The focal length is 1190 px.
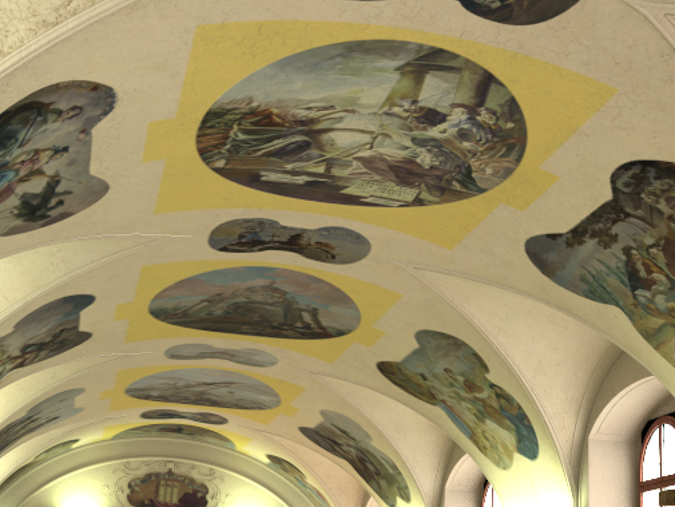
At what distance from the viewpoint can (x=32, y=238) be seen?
15225 mm

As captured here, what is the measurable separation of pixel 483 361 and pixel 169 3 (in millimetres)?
11017

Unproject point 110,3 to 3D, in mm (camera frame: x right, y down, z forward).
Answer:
(-1941, -2124, 10309)

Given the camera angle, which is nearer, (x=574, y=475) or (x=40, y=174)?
(x=40, y=174)

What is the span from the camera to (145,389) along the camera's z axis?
2868 cm

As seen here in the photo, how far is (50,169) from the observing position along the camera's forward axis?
1328cm

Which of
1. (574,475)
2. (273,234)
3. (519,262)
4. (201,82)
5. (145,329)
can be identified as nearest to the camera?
(201,82)

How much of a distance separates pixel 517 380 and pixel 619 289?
454 cm

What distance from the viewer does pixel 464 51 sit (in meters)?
12.0

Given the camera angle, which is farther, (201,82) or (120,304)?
(120,304)

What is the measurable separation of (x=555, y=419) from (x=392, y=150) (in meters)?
7.43

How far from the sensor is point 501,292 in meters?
18.1

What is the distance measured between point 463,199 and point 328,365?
31.9ft

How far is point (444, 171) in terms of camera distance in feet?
48.4

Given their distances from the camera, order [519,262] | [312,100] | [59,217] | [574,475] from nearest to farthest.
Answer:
[312,100] → [59,217] → [519,262] → [574,475]

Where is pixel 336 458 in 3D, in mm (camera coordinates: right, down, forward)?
(-34, 5402, 31002)

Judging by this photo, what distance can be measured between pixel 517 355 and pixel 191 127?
8049 mm

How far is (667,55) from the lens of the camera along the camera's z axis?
36.9ft

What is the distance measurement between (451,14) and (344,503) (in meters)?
25.1

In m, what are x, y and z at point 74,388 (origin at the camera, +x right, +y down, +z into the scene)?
(-5.88, 3.01, 26.26)

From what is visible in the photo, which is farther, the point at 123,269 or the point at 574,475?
the point at 574,475

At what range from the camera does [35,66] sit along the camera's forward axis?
1078 centimetres

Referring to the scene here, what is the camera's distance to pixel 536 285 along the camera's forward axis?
16776 millimetres
